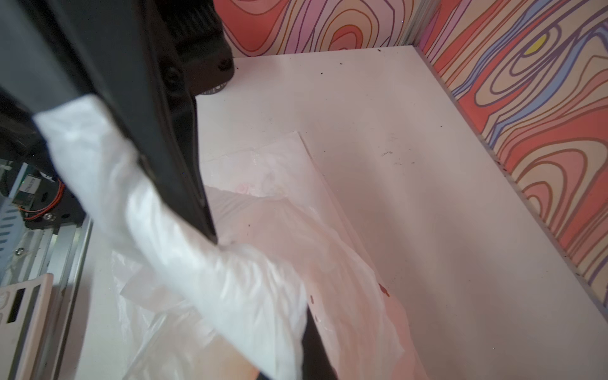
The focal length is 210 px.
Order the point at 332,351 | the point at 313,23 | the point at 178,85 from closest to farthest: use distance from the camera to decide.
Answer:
the point at 178,85, the point at 332,351, the point at 313,23

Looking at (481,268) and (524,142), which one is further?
(524,142)

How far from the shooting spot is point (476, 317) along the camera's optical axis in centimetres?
29.1

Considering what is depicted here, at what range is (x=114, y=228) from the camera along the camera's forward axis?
0.201ft

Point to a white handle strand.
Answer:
(184,256)

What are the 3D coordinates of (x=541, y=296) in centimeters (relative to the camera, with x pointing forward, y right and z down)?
(30.8, 35.9, 14.5)

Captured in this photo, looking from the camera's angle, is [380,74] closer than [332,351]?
No

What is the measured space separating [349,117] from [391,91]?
0.448ft

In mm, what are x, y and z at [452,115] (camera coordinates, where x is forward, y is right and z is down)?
(463, 348, -150)

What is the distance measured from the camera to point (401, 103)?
47.0 cm

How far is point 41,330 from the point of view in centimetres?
22.7

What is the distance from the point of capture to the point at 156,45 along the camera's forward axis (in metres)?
0.061

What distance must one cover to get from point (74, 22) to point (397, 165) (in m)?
0.423

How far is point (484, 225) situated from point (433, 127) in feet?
0.662

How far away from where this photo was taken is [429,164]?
1.315ft

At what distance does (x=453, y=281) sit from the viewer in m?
0.310

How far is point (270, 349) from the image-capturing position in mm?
64

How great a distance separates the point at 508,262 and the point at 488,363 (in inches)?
5.69
